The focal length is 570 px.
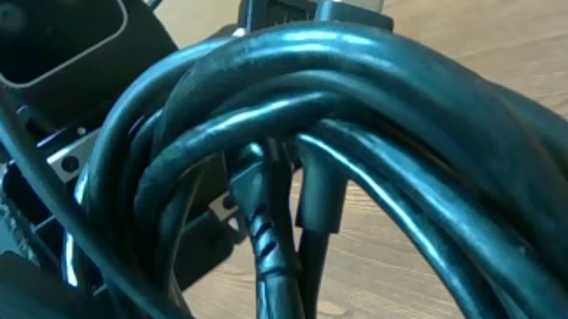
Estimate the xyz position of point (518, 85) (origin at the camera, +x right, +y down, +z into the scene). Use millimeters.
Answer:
(269, -86, 643)

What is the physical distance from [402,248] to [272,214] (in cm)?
56.6

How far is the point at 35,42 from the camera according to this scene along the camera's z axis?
167 mm

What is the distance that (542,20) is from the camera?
675 mm

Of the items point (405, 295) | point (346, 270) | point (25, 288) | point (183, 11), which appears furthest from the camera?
point (183, 11)

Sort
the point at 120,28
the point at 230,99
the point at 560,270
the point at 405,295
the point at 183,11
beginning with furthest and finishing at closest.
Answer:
the point at 183,11 > the point at 405,295 > the point at 120,28 > the point at 230,99 > the point at 560,270

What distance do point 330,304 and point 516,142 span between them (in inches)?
24.91

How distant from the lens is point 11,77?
169 millimetres

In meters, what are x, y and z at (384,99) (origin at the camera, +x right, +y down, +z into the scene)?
(0.014, -0.008, 0.078)

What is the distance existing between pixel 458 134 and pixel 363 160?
15 millimetres

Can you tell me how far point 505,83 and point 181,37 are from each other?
0.601m

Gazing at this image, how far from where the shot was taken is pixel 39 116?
18.3 cm

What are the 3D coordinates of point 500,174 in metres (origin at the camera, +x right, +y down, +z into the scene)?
(0.028, 0.002, 0.072)

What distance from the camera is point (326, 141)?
8.6cm

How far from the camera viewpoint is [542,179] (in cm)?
7.2

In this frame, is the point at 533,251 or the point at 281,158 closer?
the point at 533,251

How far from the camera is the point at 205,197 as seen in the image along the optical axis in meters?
0.199

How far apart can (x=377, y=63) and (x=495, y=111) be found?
0.017 metres

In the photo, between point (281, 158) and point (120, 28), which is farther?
point (120, 28)

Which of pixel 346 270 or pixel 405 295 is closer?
pixel 405 295

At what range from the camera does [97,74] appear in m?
0.182

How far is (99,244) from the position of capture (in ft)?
0.378

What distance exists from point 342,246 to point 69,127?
0.570 meters
